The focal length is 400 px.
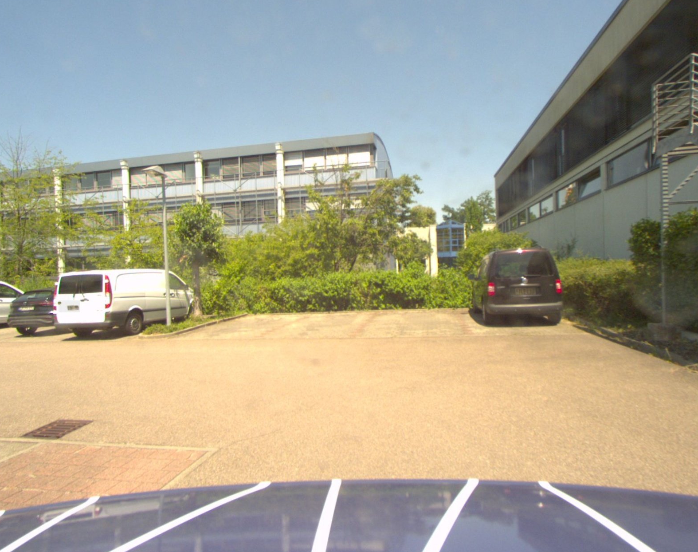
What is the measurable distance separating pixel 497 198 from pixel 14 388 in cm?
3670

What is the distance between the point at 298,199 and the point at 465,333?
752 inches

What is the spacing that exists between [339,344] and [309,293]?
571 cm

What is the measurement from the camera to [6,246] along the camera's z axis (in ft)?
83.2

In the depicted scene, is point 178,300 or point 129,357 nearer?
point 129,357

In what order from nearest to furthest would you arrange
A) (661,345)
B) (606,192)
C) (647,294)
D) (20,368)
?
(661,345), (647,294), (20,368), (606,192)

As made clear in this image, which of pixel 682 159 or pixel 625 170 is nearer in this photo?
pixel 682 159

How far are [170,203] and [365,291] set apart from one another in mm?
20225

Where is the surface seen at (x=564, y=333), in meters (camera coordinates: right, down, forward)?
(4.85, 1.30, 9.31)

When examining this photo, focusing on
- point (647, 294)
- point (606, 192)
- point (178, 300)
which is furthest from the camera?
point (606, 192)

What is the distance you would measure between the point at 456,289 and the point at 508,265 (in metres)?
2.88

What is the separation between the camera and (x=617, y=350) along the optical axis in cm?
747

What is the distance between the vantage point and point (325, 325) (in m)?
12.1

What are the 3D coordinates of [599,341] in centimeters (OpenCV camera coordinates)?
(499, 131, 826)

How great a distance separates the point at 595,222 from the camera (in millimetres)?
15306

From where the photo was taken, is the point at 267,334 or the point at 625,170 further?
the point at 625,170

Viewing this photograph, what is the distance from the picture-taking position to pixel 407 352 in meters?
8.12

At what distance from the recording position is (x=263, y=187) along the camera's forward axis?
2723 cm

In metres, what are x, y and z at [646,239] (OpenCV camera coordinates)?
(5.31, -0.65, 7.43)

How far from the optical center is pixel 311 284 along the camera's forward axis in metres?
14.9

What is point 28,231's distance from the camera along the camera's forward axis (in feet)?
73.8

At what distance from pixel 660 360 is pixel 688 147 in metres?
3.20

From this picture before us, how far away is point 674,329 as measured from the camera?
21.6 feet
